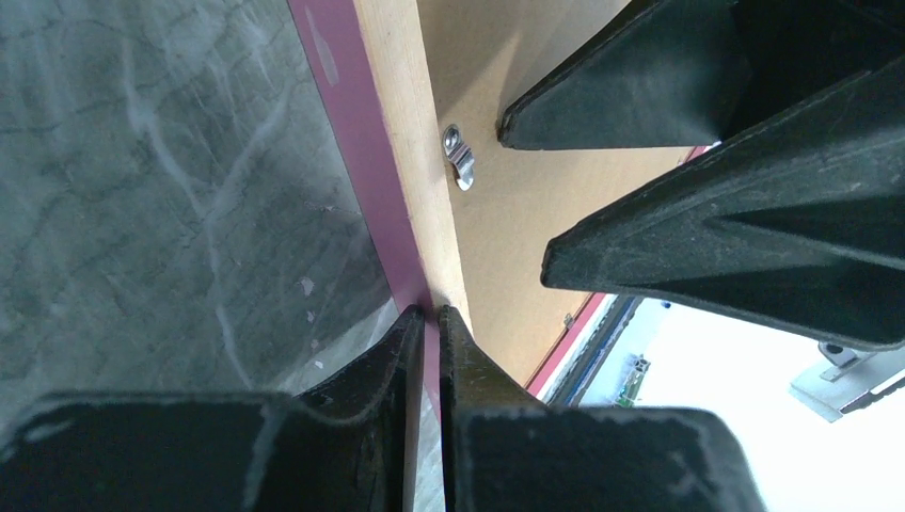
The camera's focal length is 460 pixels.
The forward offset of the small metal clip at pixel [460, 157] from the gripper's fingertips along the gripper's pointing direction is 28 mm.
